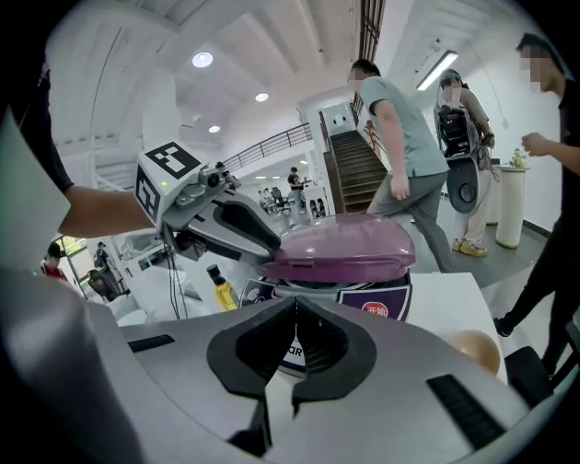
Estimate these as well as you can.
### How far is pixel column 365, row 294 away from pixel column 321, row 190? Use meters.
approx. 2.56 m

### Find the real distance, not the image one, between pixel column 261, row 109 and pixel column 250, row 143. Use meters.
approx. 1.76 m

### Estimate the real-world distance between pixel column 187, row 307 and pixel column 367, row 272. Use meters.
approx. 2.12 m

